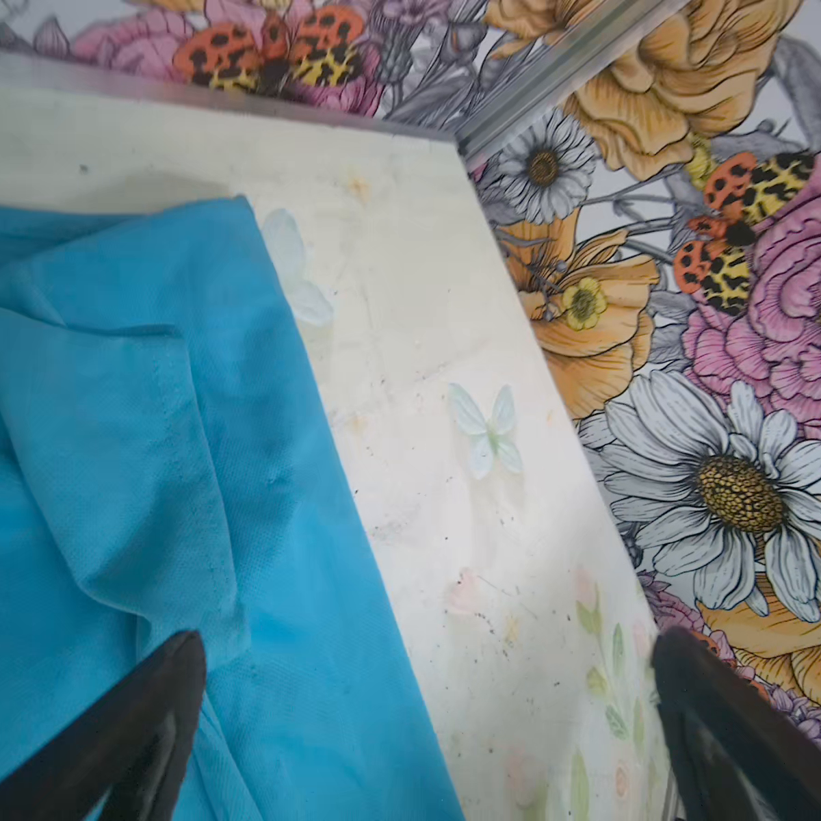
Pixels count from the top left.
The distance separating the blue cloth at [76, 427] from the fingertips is 18.8 cm.
